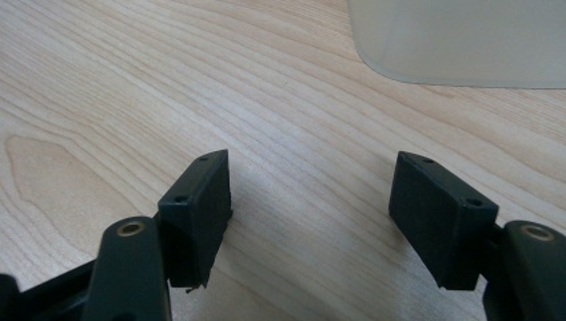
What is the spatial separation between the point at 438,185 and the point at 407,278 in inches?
1.62

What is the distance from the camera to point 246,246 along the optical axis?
100mm

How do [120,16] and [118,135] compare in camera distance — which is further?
[120,16]

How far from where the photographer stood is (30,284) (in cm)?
9.4

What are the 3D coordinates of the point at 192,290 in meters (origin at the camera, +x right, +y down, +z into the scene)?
(-0.029, 0.042, 0.093)

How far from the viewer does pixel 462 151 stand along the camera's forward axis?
0.119 meters

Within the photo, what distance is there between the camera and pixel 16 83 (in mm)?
139

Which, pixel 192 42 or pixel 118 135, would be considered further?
pixel 192 42

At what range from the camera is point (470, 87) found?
0.136m

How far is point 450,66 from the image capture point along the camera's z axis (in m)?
0.132

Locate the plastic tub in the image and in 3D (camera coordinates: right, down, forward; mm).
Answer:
(459, 40), at (79, -53, 129)

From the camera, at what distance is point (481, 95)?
13.4cm

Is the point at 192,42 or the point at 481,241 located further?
the point at 192,42

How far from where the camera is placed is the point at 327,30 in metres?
0.157

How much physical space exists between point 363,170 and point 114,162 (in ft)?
0.330

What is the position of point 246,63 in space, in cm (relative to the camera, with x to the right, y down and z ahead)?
(-1.8, -4.8, 14.5)

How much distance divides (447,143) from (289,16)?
0.352ft

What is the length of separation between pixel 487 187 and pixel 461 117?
34 mm
